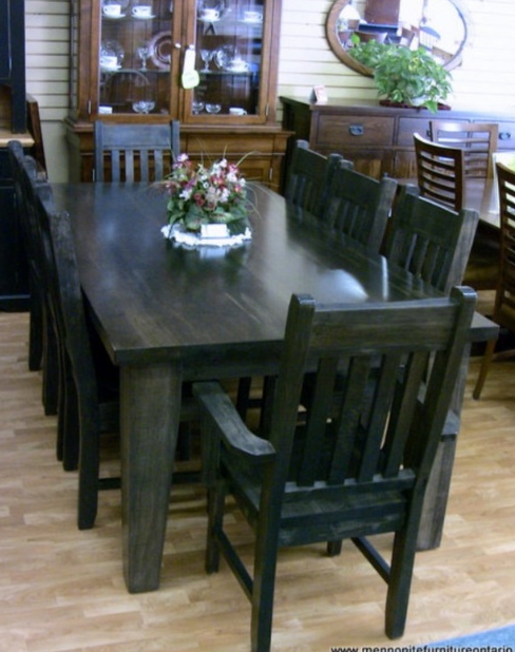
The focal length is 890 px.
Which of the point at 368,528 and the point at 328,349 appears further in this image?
the point at 368,528

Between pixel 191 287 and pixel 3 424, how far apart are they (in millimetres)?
1112

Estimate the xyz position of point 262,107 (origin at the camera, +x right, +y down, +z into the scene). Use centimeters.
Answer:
(3, -118, 475)

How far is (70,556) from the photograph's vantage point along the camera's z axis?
2.47 meters

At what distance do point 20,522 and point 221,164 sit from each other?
4.21 feet

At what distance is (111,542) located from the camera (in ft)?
8.35

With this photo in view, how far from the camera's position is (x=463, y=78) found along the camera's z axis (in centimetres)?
549

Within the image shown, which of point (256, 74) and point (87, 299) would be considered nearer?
point (87, 299)

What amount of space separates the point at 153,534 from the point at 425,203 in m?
1.25

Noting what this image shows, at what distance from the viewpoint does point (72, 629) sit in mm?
2183

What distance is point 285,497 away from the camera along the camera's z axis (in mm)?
1918

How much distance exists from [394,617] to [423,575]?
1.06 feet

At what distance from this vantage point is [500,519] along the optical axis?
2763mm

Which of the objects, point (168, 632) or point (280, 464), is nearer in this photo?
point (280, 464)

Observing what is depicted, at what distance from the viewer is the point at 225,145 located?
15.5 feet

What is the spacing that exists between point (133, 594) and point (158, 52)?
3.10 metres

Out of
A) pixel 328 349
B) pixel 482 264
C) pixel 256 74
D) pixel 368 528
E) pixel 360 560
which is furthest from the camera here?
pixel 256 74

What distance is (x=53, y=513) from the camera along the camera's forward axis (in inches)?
105

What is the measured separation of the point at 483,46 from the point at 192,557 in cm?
413

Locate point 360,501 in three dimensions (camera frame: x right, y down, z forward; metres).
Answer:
(0.23, 0.40, 2.02)

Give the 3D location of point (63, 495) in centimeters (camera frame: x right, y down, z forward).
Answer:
(-60, 53, 278)

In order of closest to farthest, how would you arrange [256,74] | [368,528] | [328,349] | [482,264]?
[328,349] < [368,528] < [482,264] < [256,74]

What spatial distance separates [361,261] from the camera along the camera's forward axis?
2.79m
